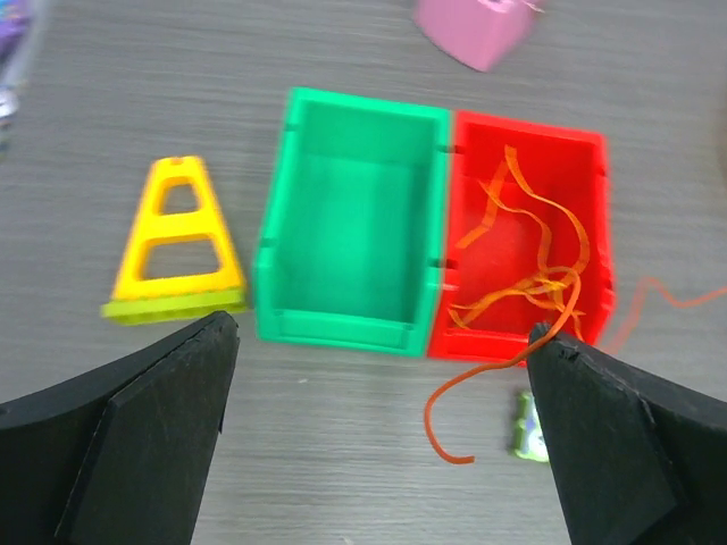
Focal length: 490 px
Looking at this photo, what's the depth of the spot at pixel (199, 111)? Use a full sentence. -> The estimated depth of the spot at pixel (199, 111) from the camera is 444 millimeters.
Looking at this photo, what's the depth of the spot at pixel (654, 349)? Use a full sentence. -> The estimated depth of the spot at pixel (654, 349) from the camera is 397 millimeters.
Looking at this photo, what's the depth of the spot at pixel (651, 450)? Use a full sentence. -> The estimated depth of the spot at pixel (651, 450) from the camera is 77 millimeters.
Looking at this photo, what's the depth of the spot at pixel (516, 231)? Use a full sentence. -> The estimated depth of the spot at pixel (516, 231) from the camera is 420 millimeters.
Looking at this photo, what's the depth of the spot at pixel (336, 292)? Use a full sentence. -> The estimated depth of the spot at pixel (336, 292) from the camera is 397 millimeters.
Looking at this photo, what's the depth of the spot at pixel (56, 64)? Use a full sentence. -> The estimated depth of the spot at pixel (56, 64) from the camera is 453 millimeters.
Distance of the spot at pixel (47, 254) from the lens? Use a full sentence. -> The depth of the spot at pixel (47, 254) is 398 millimeters.
